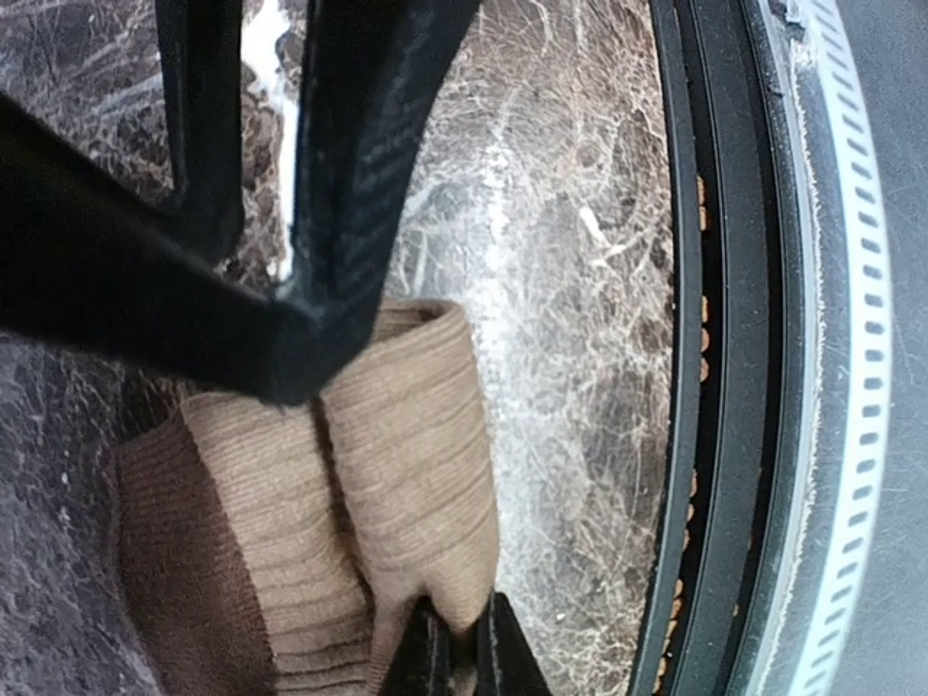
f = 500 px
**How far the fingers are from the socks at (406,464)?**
3.7 cm

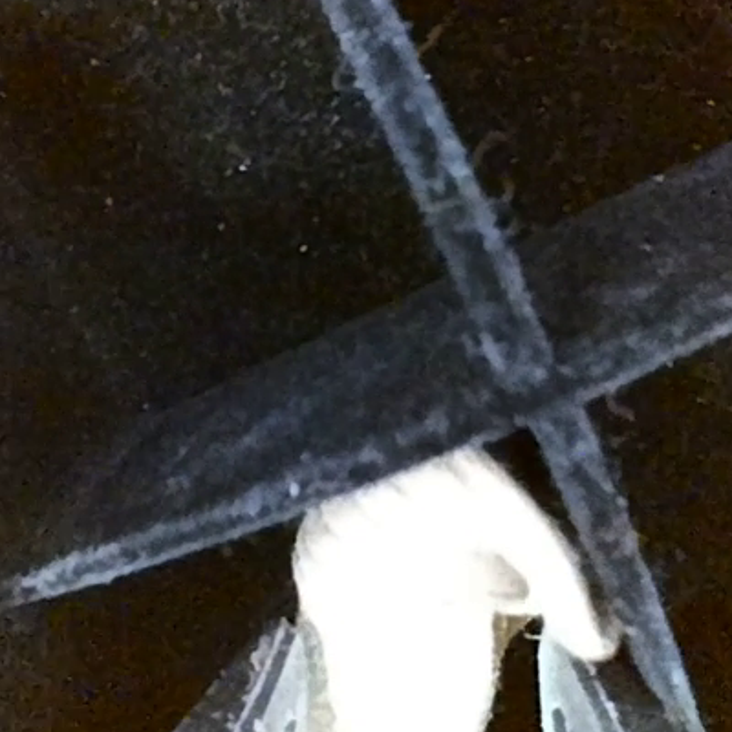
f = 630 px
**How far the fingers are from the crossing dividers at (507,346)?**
6.3 cm

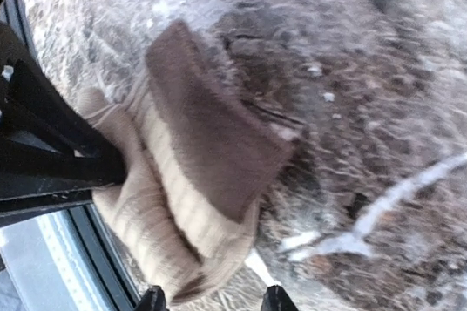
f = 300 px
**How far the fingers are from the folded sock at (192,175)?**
4.1 cm

